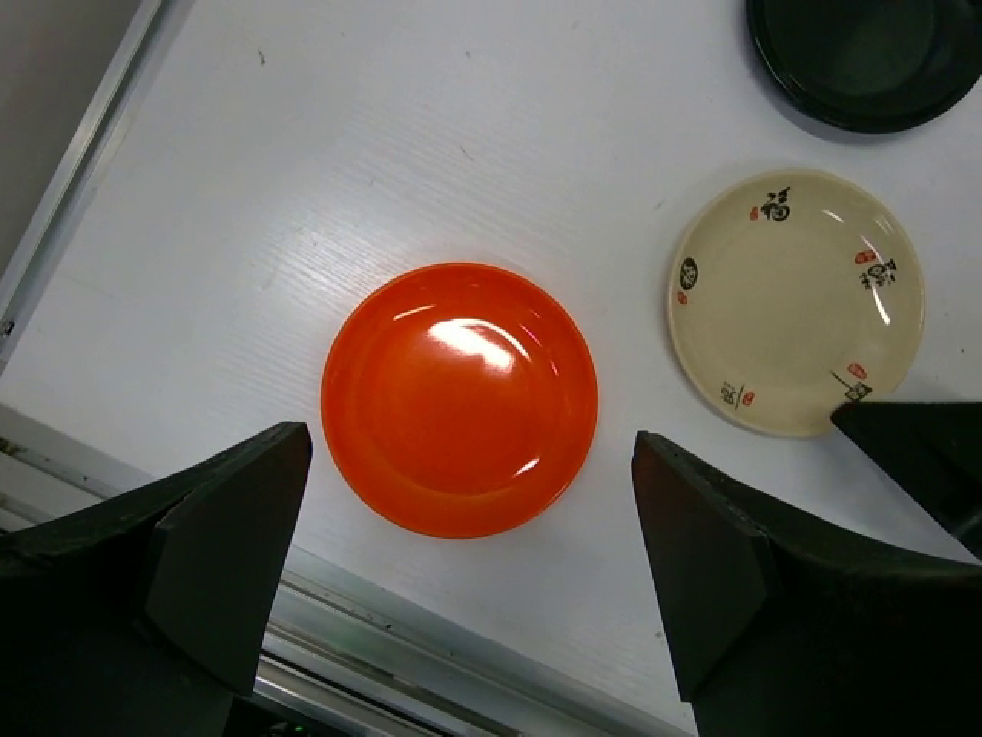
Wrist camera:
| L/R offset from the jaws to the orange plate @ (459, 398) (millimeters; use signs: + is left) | 13 |
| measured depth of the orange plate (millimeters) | 339 |
